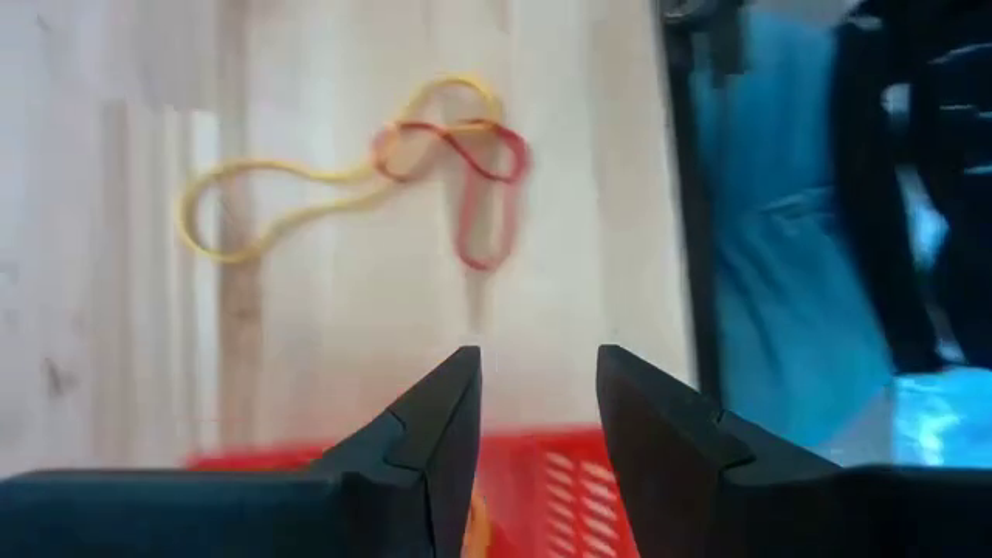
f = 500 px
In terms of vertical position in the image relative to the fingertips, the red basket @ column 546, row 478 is further down.
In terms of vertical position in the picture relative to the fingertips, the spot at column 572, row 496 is further down.
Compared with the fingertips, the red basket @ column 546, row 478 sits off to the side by 11 millimeters right.
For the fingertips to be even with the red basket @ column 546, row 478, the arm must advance 83 millimeters.
